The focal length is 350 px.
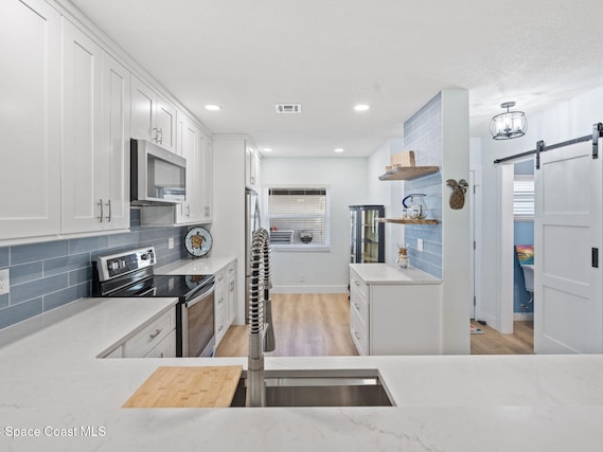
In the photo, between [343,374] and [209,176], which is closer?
[343,374]

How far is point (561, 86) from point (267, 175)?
13.8 ft

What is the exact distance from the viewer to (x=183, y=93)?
2.90 meters

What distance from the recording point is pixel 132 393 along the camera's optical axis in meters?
0.97

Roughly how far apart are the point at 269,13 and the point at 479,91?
1944mm

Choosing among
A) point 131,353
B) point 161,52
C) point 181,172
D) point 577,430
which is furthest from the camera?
point 181,172

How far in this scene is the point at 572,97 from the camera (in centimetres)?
296

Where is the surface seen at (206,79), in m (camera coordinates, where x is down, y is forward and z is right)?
(-1.11, 2.61, -0.72)

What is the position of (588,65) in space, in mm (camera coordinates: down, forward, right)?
(-1083, 2325, 1931)

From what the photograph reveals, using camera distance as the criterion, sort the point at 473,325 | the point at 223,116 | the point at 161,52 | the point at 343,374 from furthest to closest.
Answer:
the point at 473,325 > the point at 223,116 > the point at 161,52 > the point at 343,374

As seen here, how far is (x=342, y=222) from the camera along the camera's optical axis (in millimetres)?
6005

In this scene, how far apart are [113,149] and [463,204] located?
2559mm

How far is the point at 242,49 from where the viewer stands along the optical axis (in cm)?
212

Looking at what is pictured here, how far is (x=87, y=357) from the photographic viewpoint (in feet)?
4.21

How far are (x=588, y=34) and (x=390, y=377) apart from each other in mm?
2221

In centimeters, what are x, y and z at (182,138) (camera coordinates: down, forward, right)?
(-83, 325, -112)

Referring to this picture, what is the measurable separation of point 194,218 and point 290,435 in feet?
10.6

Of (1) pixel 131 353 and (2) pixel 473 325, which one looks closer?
(1) pixel 131 353

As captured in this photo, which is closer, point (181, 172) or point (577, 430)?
point (577, 430)

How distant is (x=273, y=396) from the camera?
44.6 inches

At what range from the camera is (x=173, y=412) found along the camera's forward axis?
0.69 m

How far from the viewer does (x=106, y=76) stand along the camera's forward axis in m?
1.96

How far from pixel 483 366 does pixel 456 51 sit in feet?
6.19
